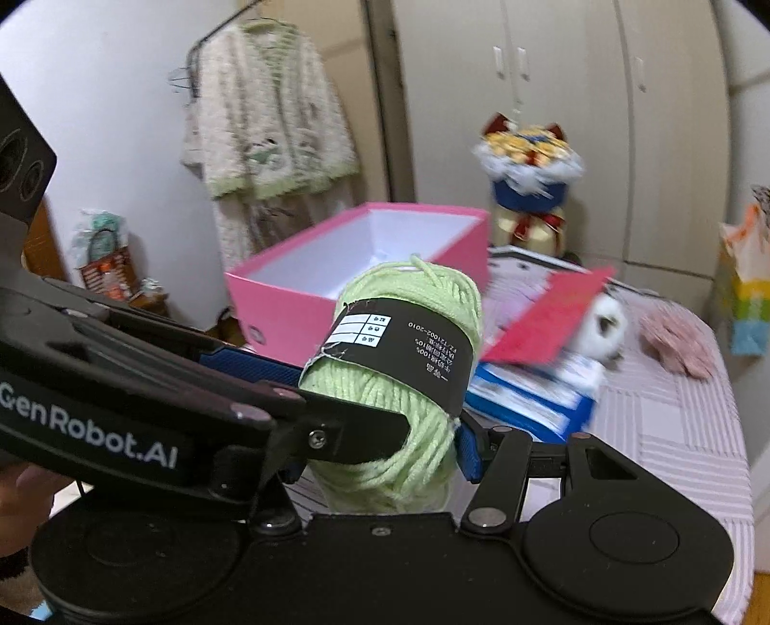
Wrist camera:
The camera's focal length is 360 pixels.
Does the pink box seen at (x=284, y=292) have to move farther from or closer to the camera to get to the black label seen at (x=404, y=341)? Closer.
Which direction, right or left, gets the pink box seen at (x=284, y=292) over to the black label? Right.
